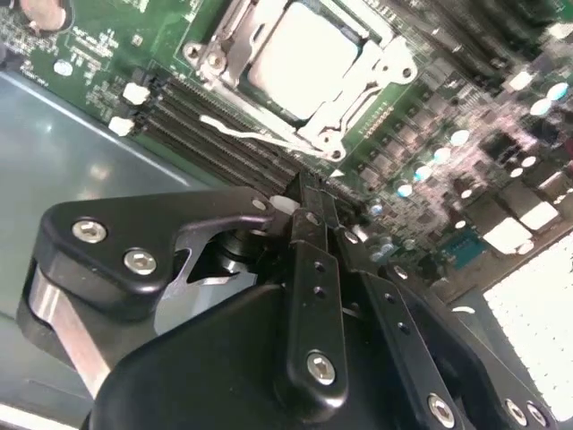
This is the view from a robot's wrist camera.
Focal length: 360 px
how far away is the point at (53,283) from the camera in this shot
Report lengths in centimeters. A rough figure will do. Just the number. 7
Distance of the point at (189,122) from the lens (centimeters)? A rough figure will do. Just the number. 20
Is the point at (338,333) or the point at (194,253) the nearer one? point at (338,333)
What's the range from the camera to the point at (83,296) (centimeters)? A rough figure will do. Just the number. 7
